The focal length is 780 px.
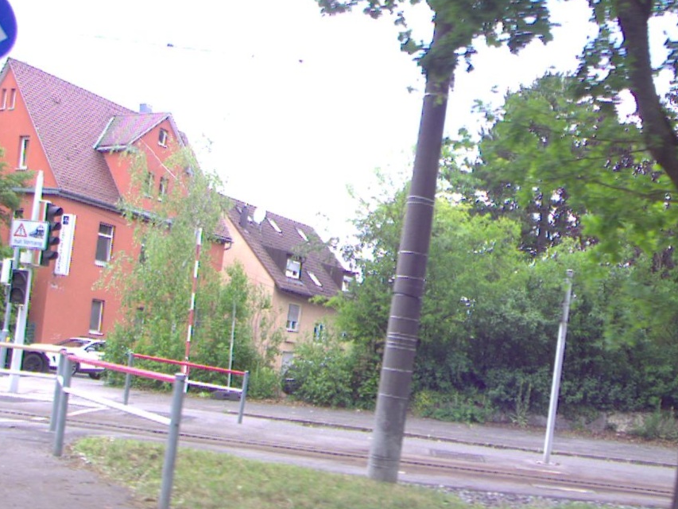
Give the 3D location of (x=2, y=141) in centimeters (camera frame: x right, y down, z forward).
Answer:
(-1498, -468, 3880)

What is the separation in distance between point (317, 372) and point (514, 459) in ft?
29.7

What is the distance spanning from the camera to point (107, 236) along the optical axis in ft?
126

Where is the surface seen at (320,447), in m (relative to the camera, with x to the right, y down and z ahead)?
(-0.27, 2.90, 12.20)

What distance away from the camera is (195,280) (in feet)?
68.6

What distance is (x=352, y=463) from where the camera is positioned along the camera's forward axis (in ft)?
35.2

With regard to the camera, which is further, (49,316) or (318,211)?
(49,316)

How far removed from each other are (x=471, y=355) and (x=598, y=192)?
14.9m

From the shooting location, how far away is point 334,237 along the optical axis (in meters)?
23.8

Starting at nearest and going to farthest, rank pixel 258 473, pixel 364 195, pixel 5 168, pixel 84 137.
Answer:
pixel 258 473, pixel 364 195, pixel 5 168, pixel 84 137

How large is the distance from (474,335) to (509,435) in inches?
141

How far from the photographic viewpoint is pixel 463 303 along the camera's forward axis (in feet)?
72.5

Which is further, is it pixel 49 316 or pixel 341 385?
pixel 49 316

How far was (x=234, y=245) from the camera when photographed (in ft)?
164

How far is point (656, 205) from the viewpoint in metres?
7.47

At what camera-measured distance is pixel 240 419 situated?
1631 cm

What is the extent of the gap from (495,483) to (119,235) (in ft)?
103

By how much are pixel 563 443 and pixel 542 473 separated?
7262mm

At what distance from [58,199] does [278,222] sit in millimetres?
22037

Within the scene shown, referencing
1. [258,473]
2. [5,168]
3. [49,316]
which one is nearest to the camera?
[258,473]

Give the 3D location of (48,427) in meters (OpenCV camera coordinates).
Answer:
(-3.74, 2.19, 10.59)

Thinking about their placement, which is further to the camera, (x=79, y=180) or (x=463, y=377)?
(x=79, y=180)

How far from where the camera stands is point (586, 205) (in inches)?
312
